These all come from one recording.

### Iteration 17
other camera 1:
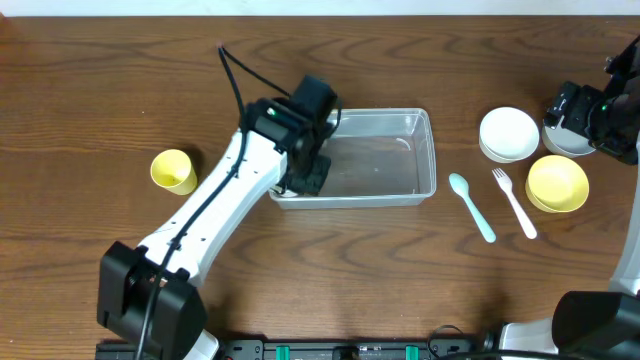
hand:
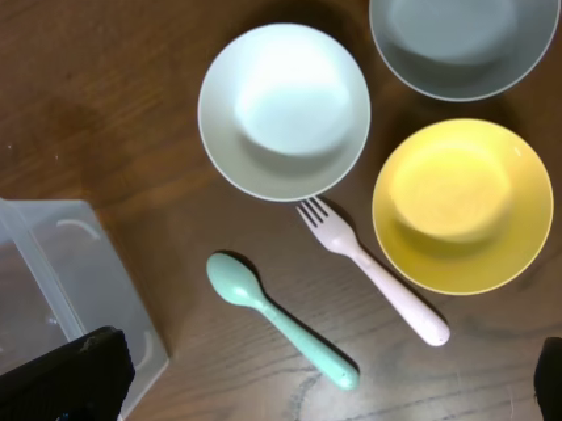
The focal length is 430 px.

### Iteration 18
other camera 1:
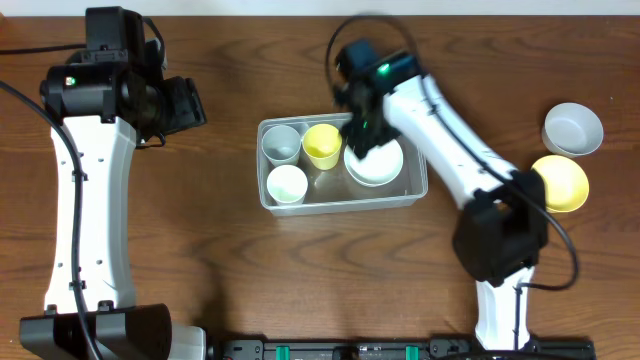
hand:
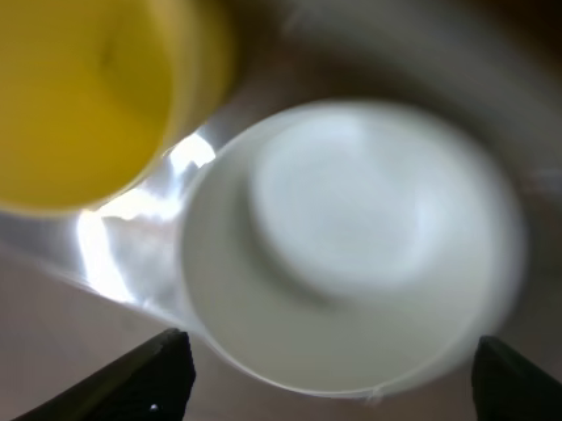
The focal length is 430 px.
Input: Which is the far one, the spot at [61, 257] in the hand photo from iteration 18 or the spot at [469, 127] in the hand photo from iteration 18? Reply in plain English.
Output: Of the spot at [61, 257] in the hand photo from iteration 18 and the spot at [469, 127] in the hand photo from iteration 18, the one with the larger depth is the spot at [61, 257] in the hand photo from iteration 18.
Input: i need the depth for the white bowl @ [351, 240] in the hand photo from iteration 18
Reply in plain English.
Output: Looking through the camera, the white bowl @ [351, 240] in the hand photo from iteration 18 is about 200mm away.
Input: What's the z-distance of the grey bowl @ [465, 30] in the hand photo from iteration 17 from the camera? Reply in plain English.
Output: The distance between the lens and the grey bowl @ [465, 30] in the hand photo from iteration 17 is 301mm.
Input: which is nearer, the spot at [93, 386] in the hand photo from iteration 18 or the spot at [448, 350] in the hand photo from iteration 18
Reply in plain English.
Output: Looking at the spot at [93, 386] in the hand photo from iteration 18 and the spot at [448, 350] in the hand photo from iteration 18, the camera sits closer to the spot at [93, 386] in the hand photo from iteration 18.
